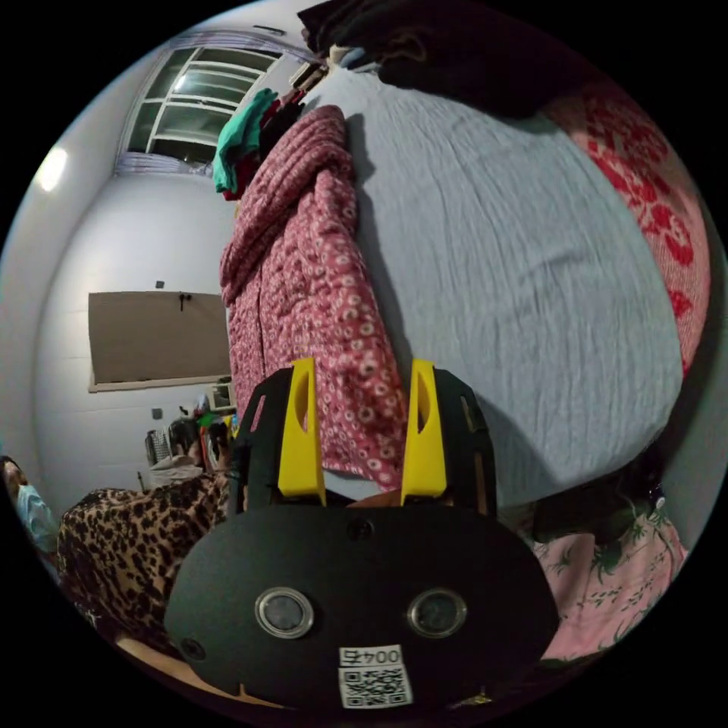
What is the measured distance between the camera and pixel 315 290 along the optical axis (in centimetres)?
20.8

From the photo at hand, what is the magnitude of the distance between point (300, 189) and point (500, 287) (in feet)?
0.88

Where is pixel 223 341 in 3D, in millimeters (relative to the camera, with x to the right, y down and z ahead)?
(-1353, -286, 1736)

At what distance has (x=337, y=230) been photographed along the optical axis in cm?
17.1

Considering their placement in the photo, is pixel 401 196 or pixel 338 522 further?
pixel 401 196

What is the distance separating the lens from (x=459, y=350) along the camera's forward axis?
0.466 ft

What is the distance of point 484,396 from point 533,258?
99 mm

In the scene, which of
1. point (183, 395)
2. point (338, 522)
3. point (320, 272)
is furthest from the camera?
point (183, 395)

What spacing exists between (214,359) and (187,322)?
1.429 feet

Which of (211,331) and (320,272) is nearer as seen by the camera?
(320,272)

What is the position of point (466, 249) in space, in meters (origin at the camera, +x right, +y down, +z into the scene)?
(0.074, -0.090, 0.130)

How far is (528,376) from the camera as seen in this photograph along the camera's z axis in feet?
0.36

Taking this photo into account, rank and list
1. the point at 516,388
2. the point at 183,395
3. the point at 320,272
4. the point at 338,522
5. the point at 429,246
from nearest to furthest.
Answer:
the point at 338,522
the point at 516,388
the point at 429,246
the point at 320,272
the point at 183,395

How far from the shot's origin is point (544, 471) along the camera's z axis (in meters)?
0.10

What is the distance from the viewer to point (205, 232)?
190.5cm

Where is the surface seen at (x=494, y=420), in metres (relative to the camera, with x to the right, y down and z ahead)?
(0.087, 0.033, 0.127)

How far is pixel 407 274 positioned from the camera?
0.543 feet

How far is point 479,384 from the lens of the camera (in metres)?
0.13

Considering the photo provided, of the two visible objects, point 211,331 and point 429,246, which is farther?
point 211,331

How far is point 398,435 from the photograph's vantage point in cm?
15.2

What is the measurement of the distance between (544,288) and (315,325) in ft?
0.65

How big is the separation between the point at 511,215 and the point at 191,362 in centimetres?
231.3

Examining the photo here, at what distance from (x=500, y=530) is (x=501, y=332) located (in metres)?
0.12
